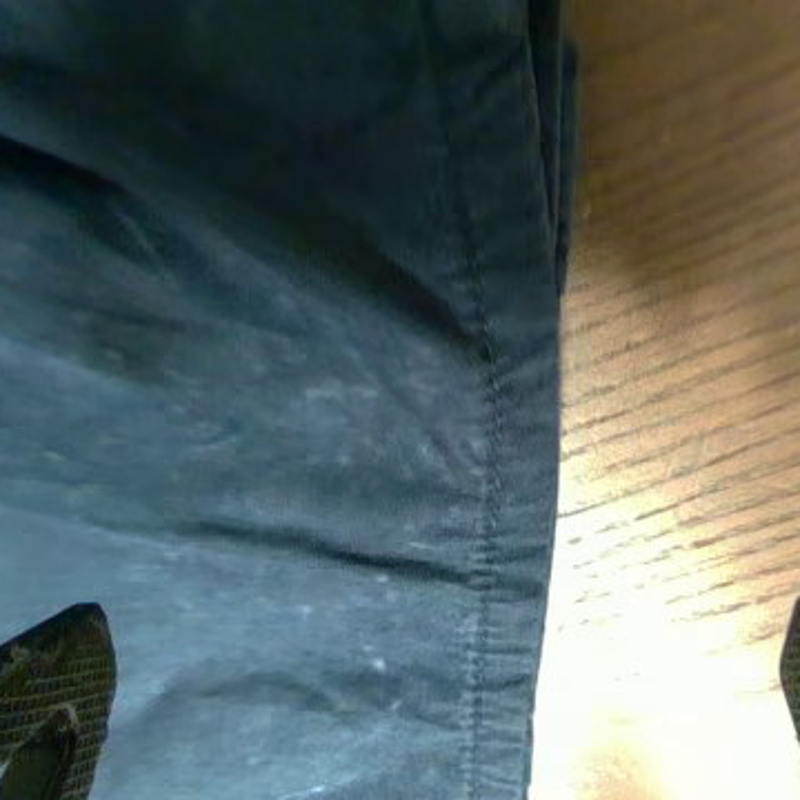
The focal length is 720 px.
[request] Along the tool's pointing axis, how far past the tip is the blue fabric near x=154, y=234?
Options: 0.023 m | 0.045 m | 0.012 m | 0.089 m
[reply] 0.045 m
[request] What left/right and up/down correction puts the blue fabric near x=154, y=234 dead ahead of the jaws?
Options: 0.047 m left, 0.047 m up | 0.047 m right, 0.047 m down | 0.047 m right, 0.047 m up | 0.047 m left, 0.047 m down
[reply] 0.047 m left, 0.047 m up
